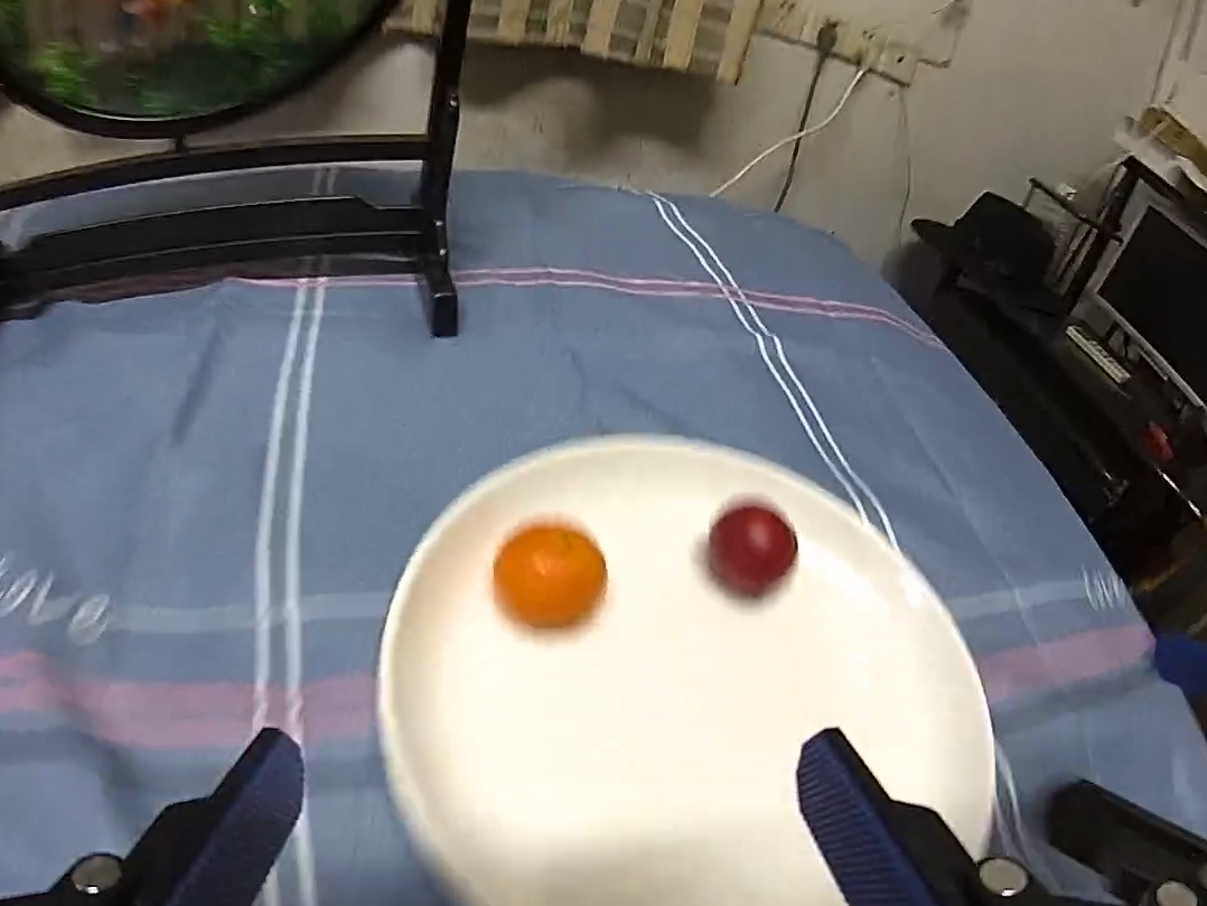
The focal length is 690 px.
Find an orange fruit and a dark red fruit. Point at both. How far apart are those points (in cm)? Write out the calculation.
Orange fruit: at (551, 575), depth ≈ 25.8 cm
Dark red fruit: at (752, 547), depth ≈ 28.1 cm
Difference in the image plane ≈ 8.6 cm
Depth difference = 28.1 − 25.8 = 2.3 cm
Distance = √(difference in the image plane² + depth difference²) = √(8.6² + 2.3²) = 8.9 cm
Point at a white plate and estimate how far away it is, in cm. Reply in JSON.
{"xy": [661, 821], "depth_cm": 23.5}
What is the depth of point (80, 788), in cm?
19.1
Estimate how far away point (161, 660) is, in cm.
24.3
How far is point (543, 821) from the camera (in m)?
0.227
